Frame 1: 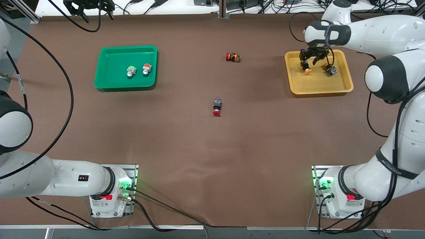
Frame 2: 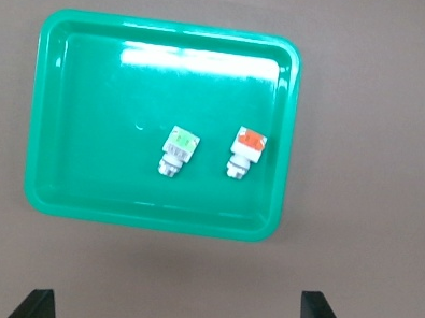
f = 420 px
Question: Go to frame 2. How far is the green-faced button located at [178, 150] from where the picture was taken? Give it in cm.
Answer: 52.8 cm

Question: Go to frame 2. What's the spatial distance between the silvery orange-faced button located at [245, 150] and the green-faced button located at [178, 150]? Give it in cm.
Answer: 8.5 cm

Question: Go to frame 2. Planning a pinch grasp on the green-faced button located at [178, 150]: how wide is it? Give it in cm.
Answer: 3.5 cm

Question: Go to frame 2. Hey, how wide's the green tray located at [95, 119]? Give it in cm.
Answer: 33.2 cm

